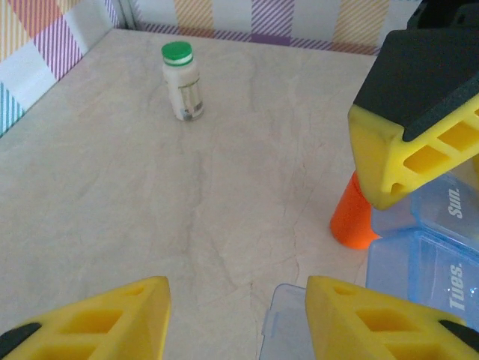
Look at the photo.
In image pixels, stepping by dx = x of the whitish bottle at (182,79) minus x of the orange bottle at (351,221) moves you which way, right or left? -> left
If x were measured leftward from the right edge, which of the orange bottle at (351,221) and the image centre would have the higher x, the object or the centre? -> the centre
